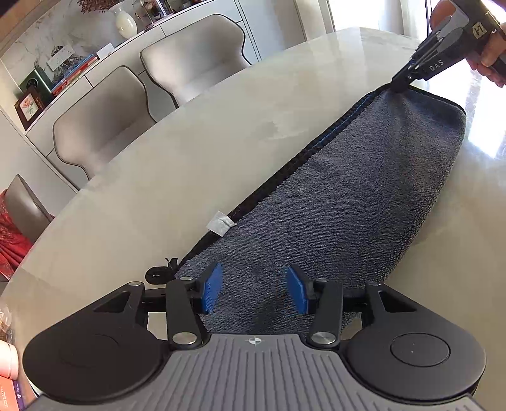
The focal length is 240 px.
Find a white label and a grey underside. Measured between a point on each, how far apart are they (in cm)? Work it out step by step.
White label: at (220, 223), depth ≈ 21.5 cm
Grey underside: at (347, 216), depth ≈ 17.6 cm
Gap in the image plane ≈ 10.4 cm
Depth gap = 21.5 − 17.6 = 3.9 cm
Distance = √(gap in the image plane² + depth gap²) = √(10.4² + 3.9²) = 11.1 cm
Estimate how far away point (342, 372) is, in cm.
4.5
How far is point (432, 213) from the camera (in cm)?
15.8
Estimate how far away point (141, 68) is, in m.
0.850
